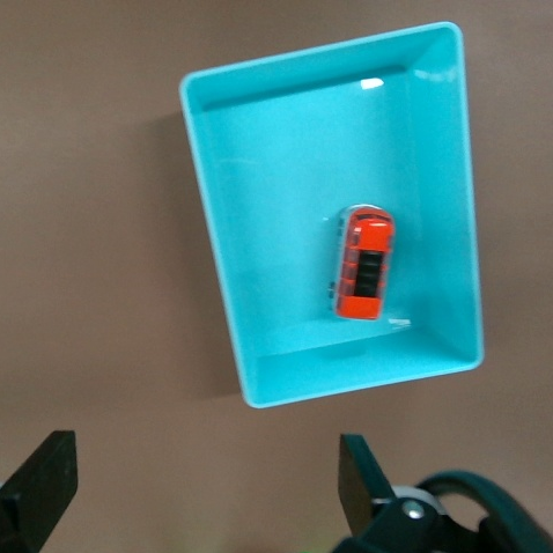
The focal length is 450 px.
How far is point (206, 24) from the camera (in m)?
0.46
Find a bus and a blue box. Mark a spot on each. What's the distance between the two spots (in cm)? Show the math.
Bus: pixel (363, 263), depth ≈ 46.3 cm
Blue box: pixel (215, 221), depth ≈ 43.4 cm
Difference in the image plane ≈ 15.6 cm
Depth difference = 46.3 - 43.4 = 2.9 cm
Straight-line distance = √(difference in the image plane² + depth difference²) = √(15.6² + 2.9²) = 15.9 cm
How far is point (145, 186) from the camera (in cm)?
49.7
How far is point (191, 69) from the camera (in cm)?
46.8
